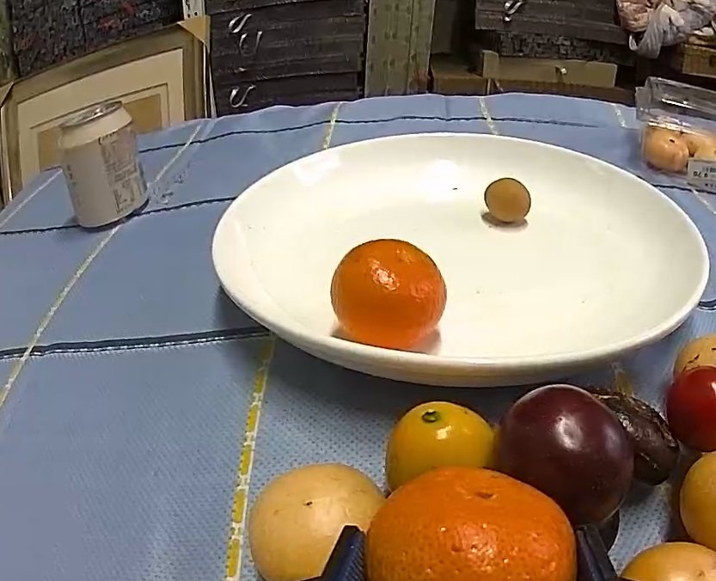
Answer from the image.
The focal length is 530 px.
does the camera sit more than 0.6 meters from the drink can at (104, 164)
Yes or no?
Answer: No
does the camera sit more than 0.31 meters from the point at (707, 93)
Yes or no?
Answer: Yes
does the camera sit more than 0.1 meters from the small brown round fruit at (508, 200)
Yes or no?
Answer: Yes
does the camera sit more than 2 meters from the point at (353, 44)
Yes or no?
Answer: No
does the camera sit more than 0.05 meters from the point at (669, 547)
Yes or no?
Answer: Yes
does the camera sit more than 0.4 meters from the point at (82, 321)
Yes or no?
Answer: No
